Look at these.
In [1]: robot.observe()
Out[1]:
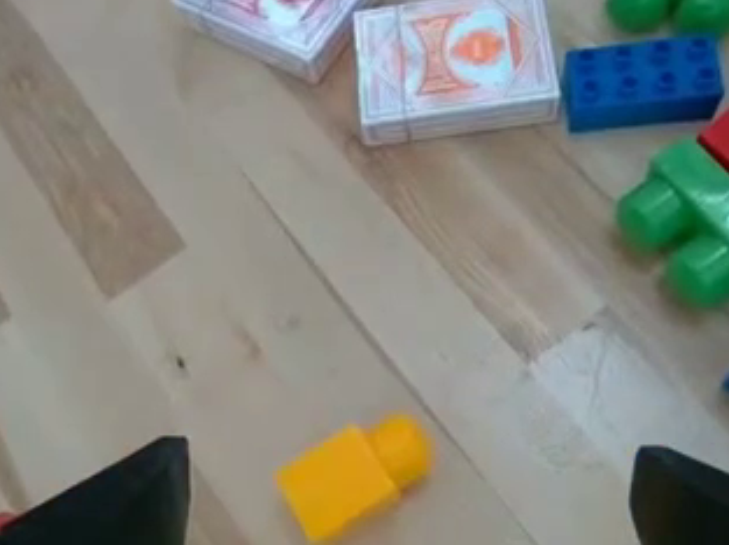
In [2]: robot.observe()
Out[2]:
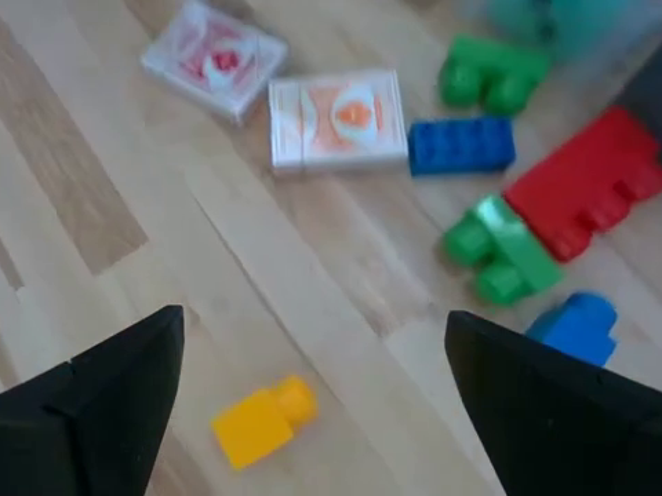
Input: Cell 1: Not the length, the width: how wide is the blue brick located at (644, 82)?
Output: 0.037 m.
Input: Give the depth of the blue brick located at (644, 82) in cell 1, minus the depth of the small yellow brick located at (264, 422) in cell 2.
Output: 0.085 m.
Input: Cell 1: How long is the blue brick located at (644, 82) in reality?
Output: 0.067 m.
